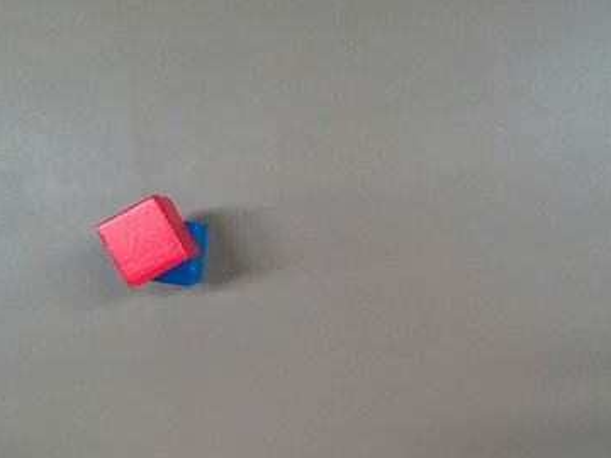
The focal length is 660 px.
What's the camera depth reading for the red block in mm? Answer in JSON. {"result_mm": 452}
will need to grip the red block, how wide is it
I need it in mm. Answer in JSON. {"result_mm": 54}
